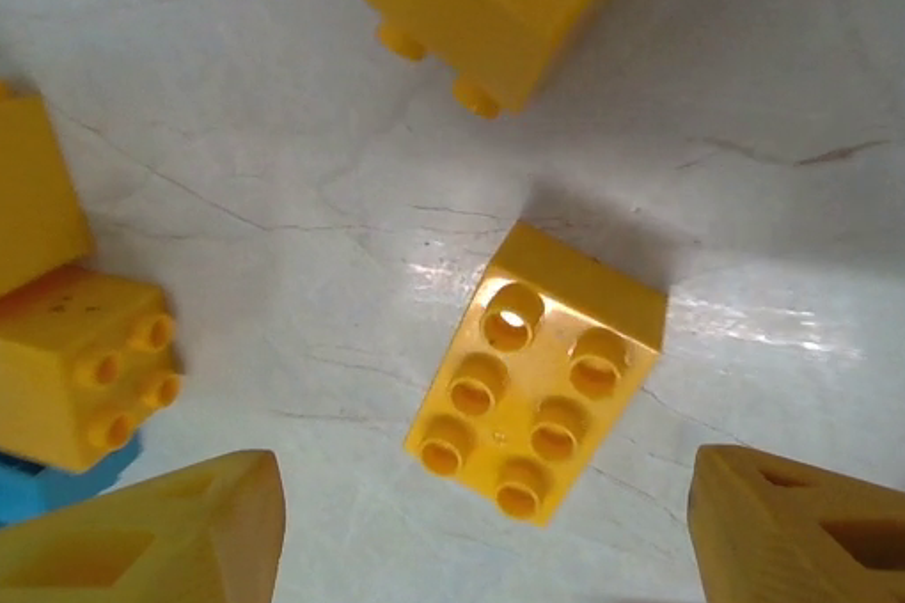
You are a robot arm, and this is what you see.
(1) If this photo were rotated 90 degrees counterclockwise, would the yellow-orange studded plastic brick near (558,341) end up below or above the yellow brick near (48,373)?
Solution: above
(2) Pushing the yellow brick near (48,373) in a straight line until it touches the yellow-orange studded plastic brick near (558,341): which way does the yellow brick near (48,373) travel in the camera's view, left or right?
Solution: right
